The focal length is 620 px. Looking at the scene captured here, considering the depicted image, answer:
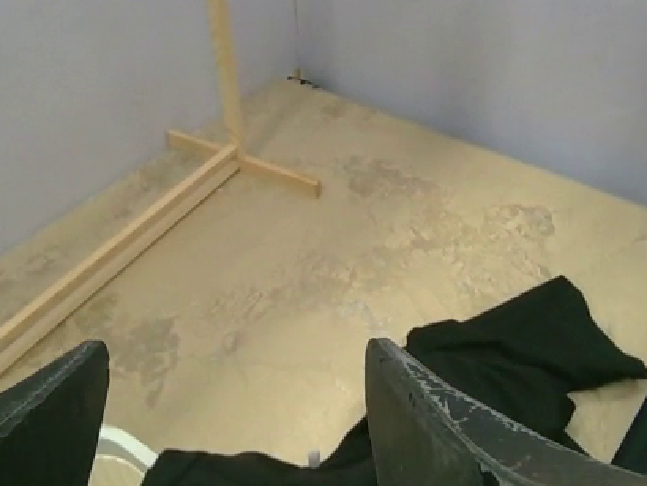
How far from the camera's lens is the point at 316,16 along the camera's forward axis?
40.42 inches

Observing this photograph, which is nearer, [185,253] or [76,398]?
[76,398]

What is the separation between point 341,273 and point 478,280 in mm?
156

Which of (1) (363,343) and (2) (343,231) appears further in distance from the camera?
(2) (343,231)

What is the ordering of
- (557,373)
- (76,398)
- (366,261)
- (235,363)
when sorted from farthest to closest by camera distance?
(366,261), (235,363), (557,373), (76,398)

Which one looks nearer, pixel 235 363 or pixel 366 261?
pixel 235 363

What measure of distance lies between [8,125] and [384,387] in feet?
2.425

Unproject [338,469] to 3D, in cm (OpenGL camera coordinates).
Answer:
(1.1, -16.8, -45.5)

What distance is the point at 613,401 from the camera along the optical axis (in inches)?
23.58

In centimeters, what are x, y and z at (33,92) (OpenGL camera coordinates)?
(-36.0, 18.8, -73.4)

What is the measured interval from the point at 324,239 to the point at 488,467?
0.700 metres

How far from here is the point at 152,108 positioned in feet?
2.916

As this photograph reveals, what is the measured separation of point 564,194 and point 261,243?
15.59 inches

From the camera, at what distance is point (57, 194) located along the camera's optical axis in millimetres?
817

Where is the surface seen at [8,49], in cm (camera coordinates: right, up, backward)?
(-36.9, 22.7, -68.8)

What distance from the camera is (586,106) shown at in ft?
2.679

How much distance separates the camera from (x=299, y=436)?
0.578 meters

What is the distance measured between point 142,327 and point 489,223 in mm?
439

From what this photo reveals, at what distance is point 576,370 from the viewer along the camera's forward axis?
59.1 cm

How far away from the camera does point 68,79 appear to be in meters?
0.763

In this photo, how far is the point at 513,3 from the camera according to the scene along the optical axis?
80.5cm

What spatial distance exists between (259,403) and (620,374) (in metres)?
0.345

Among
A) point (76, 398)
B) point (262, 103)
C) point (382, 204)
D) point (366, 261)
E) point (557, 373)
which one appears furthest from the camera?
point (262, 103)
